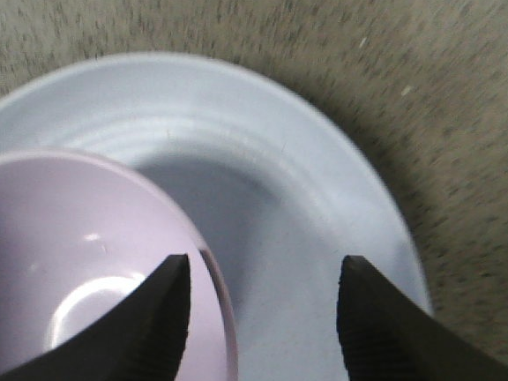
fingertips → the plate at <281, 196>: 0.072 metres
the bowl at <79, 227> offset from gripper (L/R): left 0.075 metres
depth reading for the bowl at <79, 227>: 0.181 metres
